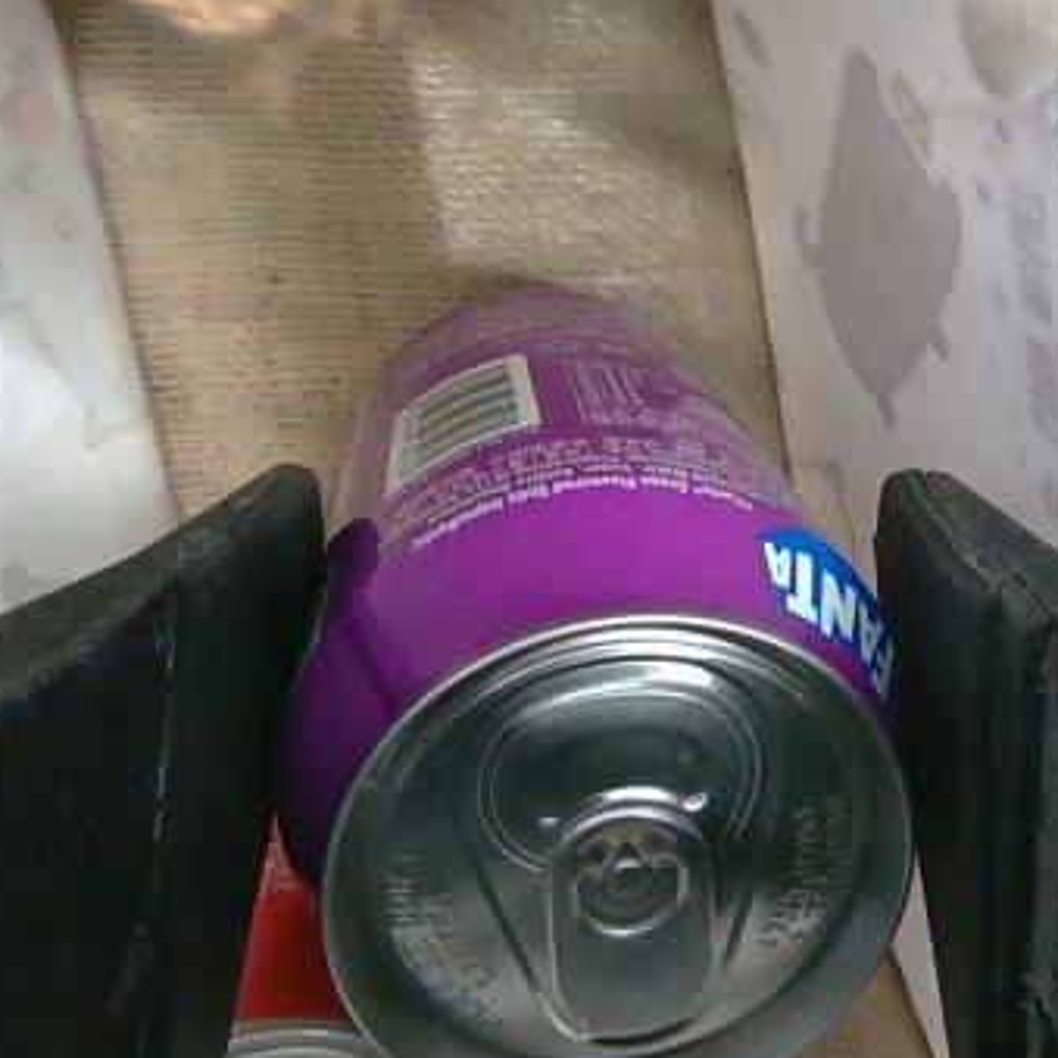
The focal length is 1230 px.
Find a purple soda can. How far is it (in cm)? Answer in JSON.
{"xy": [582, 625], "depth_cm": 10.5}
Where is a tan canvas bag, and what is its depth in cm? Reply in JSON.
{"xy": [463, 160], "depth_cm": 22.8}
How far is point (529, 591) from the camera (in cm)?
10.8
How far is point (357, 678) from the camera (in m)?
0.11
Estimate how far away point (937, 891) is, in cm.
13.0
